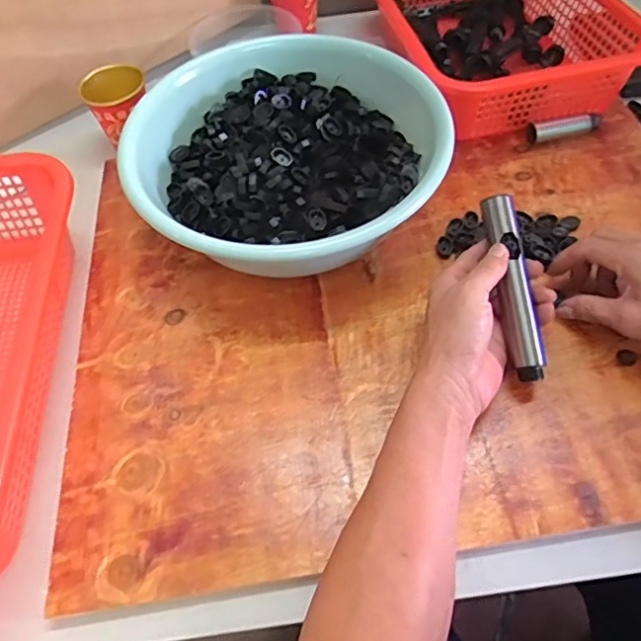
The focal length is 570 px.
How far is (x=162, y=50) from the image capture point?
703mm

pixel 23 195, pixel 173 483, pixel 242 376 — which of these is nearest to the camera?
pixel 173 483

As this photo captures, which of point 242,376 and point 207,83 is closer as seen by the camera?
point 242,376

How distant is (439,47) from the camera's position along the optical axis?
0.667 m

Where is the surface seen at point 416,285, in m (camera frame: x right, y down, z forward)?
(0.088, -0.033, 0.525)

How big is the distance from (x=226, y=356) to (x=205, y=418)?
5.7 cm

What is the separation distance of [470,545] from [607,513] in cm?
10.1

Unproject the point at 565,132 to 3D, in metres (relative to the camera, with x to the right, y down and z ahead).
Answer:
(0.268, -0.206, 0.604)

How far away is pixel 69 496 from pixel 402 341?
0.290 m

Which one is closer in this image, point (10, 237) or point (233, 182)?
point (233, 182)

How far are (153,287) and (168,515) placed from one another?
8.21 inches

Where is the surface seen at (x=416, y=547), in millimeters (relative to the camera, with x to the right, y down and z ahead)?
(59, 139, 370)

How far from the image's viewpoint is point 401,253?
545 mm

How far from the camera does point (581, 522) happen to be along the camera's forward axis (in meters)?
0.420

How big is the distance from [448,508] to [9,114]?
2.132 feet

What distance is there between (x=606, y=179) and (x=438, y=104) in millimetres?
207

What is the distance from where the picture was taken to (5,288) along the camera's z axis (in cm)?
56.3

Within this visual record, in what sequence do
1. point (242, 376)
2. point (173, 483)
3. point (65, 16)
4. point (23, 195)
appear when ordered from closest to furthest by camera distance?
point (173, 483) → point (242, 376) → point (23, 195) → point (65, 16)

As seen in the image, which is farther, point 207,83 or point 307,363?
point 207,83

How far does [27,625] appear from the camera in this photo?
1.365 feet

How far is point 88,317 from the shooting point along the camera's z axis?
52.7 centimetres

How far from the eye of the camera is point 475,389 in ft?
1.384

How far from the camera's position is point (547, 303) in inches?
18.03
